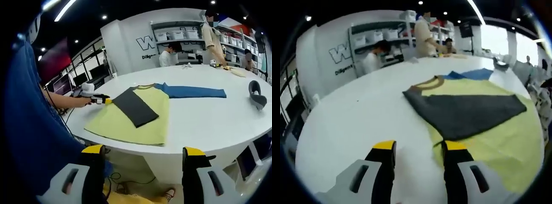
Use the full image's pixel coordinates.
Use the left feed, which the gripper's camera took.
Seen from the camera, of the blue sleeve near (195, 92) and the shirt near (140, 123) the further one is the blue sleeve.
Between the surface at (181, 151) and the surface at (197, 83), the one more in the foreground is the surface at (181, 151).
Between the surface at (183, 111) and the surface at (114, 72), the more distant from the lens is the surface at (114, 72).
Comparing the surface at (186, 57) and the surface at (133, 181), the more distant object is the surface at (186, 57).
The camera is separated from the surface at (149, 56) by 255.4 cm.
